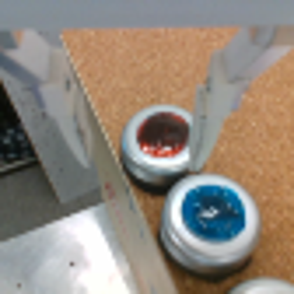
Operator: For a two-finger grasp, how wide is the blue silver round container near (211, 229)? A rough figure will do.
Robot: ~6 centimetres.
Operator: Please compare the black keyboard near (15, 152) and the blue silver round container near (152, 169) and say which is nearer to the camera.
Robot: The blue silver round container.
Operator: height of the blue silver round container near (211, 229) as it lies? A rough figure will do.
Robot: ~4 centimetres.
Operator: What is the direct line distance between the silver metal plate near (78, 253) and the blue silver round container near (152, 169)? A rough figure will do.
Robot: ~52 centimetres.
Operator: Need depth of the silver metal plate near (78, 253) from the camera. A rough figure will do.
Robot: ~73 centimetres.
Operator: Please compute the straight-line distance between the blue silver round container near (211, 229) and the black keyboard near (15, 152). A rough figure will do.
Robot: ~192 centimetres.
